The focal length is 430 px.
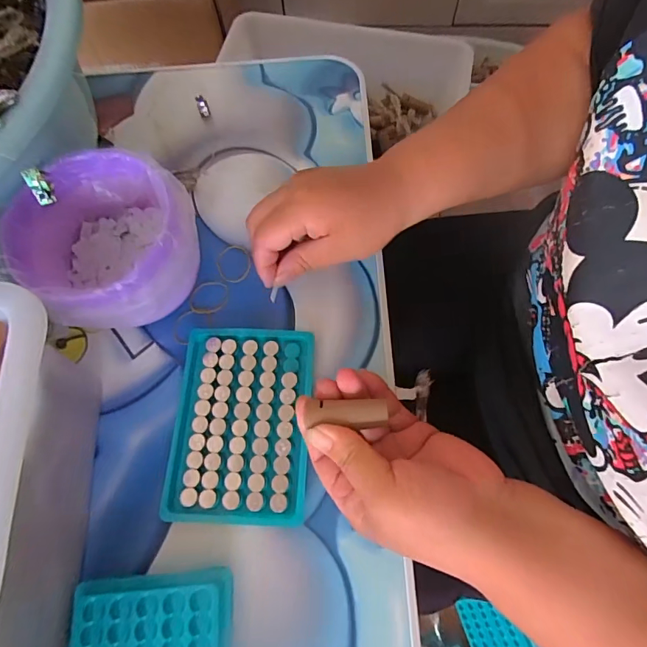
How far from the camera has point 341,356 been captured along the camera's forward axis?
33.3 cm

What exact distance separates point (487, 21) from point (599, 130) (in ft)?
3.319

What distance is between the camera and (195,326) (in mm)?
342

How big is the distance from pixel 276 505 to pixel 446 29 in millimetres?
1122

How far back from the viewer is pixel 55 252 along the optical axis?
34.1cm

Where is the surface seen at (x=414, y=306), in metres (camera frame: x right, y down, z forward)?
(0.090, -0.018, 0.426)

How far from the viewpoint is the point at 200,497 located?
0.295 m

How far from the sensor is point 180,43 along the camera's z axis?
734 millimetres

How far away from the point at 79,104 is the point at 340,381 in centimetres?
36.6

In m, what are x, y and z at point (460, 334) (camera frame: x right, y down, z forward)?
(0.133, 0.011, 0.416)

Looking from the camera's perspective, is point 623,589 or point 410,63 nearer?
point 623,589

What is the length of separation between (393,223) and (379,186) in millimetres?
29

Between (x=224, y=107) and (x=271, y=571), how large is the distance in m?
0.398

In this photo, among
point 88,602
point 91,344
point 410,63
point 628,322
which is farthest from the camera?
point 410,63

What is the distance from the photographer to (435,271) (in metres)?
0.425

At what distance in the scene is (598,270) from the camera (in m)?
0.203

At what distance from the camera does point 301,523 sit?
29.3 centimetres

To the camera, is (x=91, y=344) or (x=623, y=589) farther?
(x=91, y=344)

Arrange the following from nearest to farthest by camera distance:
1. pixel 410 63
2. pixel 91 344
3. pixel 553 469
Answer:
pixel 553 469 < pixel 91 344 < pixel 410 63

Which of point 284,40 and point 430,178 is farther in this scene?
point 284,40

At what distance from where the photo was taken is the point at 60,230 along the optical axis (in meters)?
0.336

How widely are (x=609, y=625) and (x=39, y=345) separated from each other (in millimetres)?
321

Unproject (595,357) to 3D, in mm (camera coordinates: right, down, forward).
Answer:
(130, 16, 203)
